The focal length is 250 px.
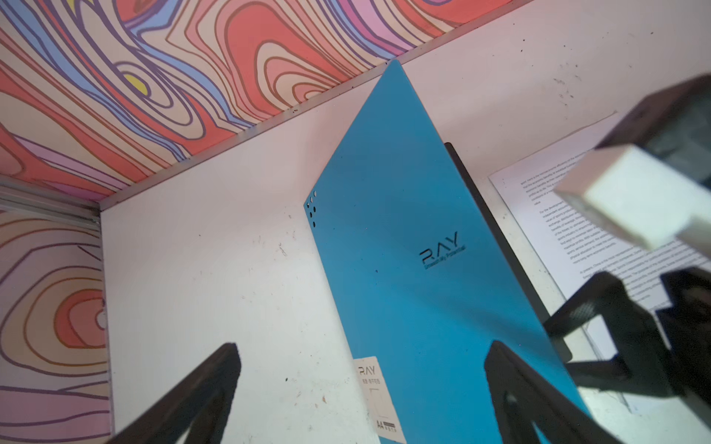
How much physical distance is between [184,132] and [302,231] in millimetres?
276

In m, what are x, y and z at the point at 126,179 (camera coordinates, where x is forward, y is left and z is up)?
(0.472, 0.441, 0.070)

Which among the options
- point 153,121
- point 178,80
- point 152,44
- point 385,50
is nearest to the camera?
point 152,44

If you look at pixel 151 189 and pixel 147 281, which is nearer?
pixel 147 281

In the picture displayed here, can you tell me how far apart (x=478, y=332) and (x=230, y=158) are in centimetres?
45.2

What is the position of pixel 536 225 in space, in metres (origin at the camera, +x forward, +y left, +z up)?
(0.340, -0.244, -0.009)

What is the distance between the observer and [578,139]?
36.1 cm

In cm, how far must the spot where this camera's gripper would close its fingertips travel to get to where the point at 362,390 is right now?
26.6

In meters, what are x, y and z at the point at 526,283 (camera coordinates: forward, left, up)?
(0.322, -0.218, -0.079)

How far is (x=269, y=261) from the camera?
38.4 cm

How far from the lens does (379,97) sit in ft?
0.752

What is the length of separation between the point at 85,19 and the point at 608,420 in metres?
0.721

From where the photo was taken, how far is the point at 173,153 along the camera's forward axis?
18.29 inches

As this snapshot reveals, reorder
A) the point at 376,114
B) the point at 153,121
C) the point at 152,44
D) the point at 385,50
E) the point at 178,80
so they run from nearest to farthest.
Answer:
the point at 376,114, the point at 152,44, the point at 178,80, the point at 153,121, the point at 385,50

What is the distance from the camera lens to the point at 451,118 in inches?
15.82

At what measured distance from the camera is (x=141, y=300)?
0.400 metres

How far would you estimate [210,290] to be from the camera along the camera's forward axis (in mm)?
387

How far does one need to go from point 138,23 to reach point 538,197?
55.5 centimetres

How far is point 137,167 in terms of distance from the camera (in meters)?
0.459

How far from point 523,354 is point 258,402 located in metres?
0.335

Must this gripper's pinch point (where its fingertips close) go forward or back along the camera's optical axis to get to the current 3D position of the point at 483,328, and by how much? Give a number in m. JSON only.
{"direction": "forward", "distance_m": 0.077}

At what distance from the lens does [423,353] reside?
0.715ft

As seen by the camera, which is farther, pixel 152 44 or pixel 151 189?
pixel 151 189

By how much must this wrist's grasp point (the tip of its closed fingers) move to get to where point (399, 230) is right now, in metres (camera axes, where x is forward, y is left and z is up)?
(0.133, -0.039, 0.041)

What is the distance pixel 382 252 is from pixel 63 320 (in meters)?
0.536

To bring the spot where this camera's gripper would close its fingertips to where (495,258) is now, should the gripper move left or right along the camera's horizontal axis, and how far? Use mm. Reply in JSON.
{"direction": "right", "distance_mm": 89}
